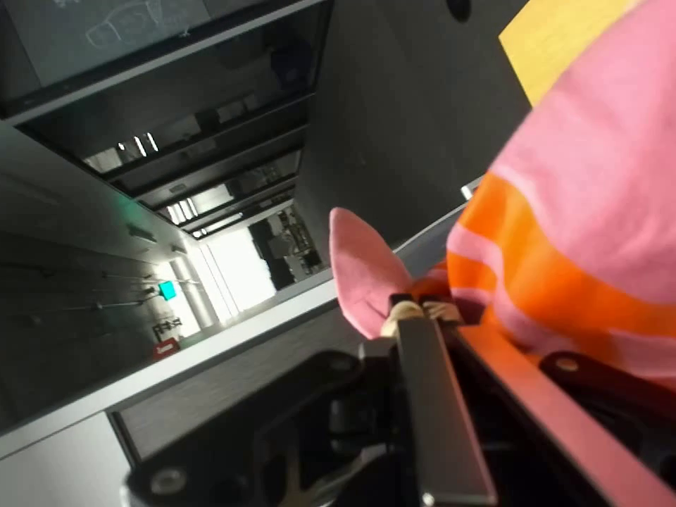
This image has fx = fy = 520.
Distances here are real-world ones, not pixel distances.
- pixel column 305, row 197 → pixel column 429, row 179 length: 3.61 metres
- range pixel column 289, row 456 to pixel column 250, row 330: 2.88 metres
- deeper of pixel column 305, row 197 and pixel column 250, row 330: pixel column 305, row 197
- line length pixel column 60, row 156 to pixel column 298, row 160: 3.37 metres
